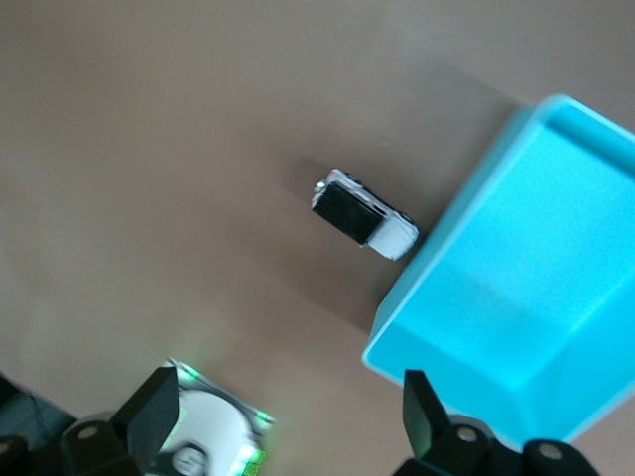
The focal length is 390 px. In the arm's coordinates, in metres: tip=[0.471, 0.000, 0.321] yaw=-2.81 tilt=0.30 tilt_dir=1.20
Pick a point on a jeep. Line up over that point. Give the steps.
Jeep: at (363, 216)
Where the gripper would land: (356, 213)
Gap right in the image ≈ 0.008 m
Gap up in the image ≈ -0.004 m
Image right, in the arm's axes = (cos(yaw), sin(yaw)) = (cos(-2.81), sin(-2.81)) = (-0.946, -0.326)
Image up, in the arm's axes = (-sin(yaw), cos(yaw)) = (0.326, -0.946)
Move = gap right × image right + gap up × image up = 0.008 × (-0.946, -0.326) + (-0.004) × (0.326, -0.946) = (-0.009, 0.001) m
Goal = tip + move = (0.471, 0.000) + (-0.009, 0.001) = (0.462, 0.001) m
Length of the move = √((-0.009)² + 0.001²) = 0.009 m
Lined up before moving (within 0.02 m)? 0.009 < 0.02, so yes
